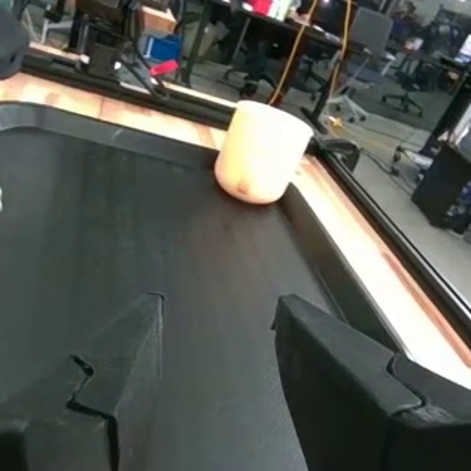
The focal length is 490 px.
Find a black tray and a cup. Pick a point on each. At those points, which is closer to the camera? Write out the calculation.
Black tray: at (82, 255), depth ≈ 36.4 cm
Cup: at (264, 149), depth ≈ 50.7 cm
Compare the depths: 36.4 < 50.7
Closer: black tray
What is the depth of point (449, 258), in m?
2.898
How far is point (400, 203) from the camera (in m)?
3.468
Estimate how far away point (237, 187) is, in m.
0.534
